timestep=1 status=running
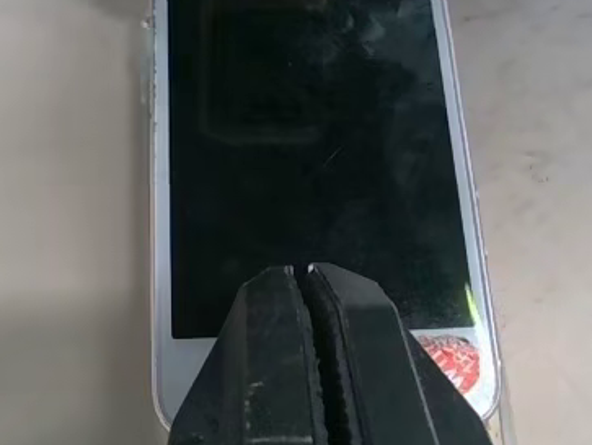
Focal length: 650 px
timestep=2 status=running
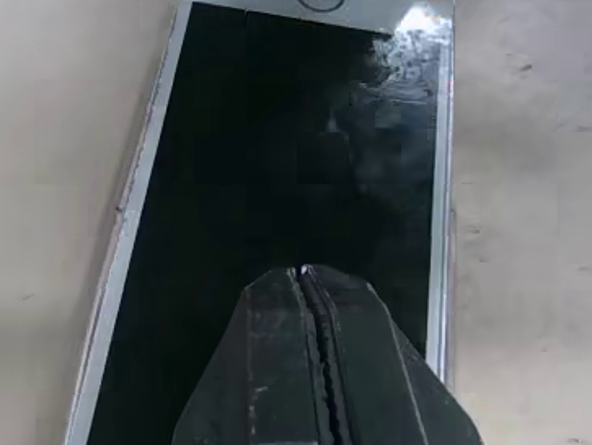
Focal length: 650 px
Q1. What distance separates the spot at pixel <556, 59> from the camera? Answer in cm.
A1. About 15.1 cm

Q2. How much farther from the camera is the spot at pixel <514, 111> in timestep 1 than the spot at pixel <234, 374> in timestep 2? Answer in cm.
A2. 6.7 cm

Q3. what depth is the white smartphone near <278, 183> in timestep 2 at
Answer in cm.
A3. About 12.0 cm

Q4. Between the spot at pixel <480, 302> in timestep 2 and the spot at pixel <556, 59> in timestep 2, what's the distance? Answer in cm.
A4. About 6.6 cm

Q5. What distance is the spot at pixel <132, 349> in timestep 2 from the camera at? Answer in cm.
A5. About 10.0 cm

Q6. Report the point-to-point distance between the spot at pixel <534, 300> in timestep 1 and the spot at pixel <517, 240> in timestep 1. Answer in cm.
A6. About 1.2 cm

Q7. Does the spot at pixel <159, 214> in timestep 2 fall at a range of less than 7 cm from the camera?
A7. No

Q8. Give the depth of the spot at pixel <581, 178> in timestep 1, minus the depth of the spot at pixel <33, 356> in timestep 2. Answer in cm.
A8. 2.8 cm

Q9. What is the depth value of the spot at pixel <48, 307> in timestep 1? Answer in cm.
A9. About 10.8 cm

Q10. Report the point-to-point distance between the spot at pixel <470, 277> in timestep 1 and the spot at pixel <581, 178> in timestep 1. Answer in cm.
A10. About 3.8 cm

